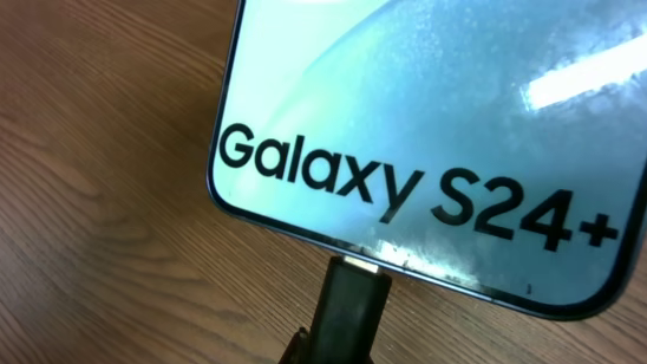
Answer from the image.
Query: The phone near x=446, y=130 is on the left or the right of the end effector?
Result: right
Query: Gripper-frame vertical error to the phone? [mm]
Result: up: 57
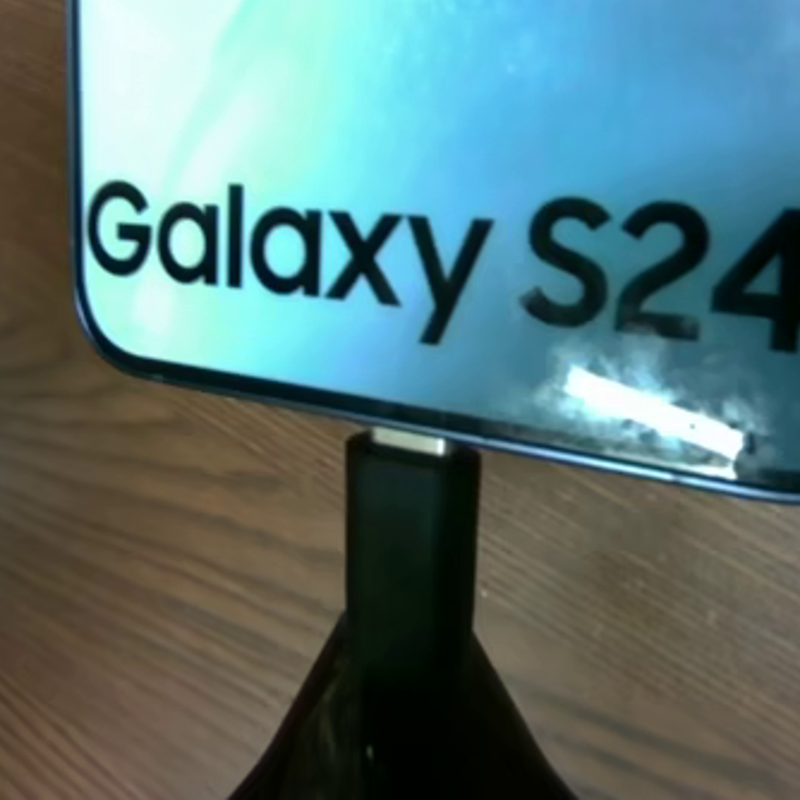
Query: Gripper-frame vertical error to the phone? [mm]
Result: up: 58
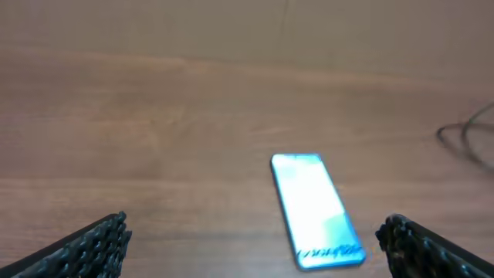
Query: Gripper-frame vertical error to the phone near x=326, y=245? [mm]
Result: down: 145
